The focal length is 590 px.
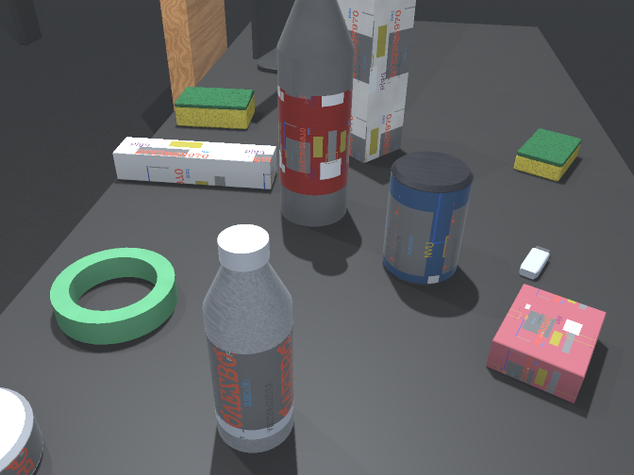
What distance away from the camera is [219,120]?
85.0 cm

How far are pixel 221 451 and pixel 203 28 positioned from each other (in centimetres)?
172.0

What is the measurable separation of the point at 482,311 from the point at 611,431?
5.71 inches

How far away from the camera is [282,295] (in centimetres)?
36.0

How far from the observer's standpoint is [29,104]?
2533mm

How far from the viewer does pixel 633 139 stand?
7.631 feet

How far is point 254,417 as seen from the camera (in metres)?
0.390

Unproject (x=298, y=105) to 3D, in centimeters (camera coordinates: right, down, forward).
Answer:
(-1.8, -12.9, 57.2)

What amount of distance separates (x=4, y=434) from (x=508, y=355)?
36.4 cm

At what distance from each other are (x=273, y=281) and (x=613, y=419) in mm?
285

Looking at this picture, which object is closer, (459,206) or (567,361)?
(567,361)

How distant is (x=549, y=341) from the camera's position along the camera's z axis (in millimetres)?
464

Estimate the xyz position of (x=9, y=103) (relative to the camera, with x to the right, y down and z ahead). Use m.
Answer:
(-1.325, -0.580, 2.538)

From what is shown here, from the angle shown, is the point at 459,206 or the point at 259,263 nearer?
the point at 259,263

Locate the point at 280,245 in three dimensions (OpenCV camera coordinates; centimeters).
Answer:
(-3.8, 0.8, 61.8)

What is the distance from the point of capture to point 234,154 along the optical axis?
2.327 ft

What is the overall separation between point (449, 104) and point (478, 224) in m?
0.355

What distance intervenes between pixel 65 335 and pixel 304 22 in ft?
1.146

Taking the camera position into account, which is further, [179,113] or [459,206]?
[179,113]

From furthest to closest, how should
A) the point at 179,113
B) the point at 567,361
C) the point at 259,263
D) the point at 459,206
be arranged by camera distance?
1. the point at 179,113
2. the point at 459,206
3. the point at 567,361
4. the point at 259,263

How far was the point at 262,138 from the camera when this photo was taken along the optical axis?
2.734ft

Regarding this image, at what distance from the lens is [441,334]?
0.513 metres

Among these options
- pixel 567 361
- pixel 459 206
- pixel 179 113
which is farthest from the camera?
pixel 179 113
